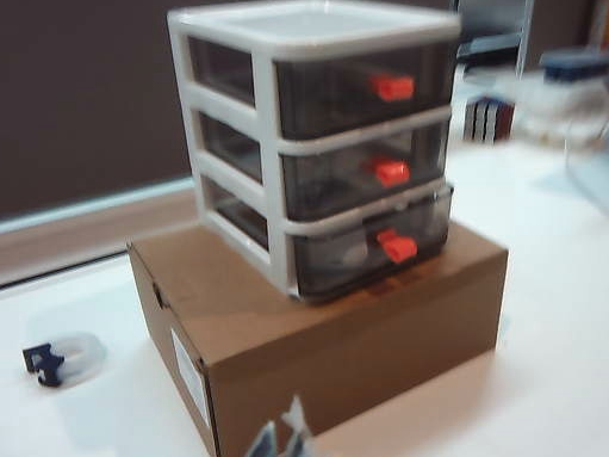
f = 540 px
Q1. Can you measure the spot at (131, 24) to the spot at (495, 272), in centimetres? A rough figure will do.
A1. Around 50 cm.

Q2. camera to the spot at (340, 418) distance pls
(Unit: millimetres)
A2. Somewhere near 371 mm.

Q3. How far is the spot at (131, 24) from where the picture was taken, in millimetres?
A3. Its depth is about 645 mm.

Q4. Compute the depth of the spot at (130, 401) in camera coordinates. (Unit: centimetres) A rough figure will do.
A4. Looks like 40 cm.

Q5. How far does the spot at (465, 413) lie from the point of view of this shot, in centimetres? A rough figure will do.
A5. The depth is 38 cm.

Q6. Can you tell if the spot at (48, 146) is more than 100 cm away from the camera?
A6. no

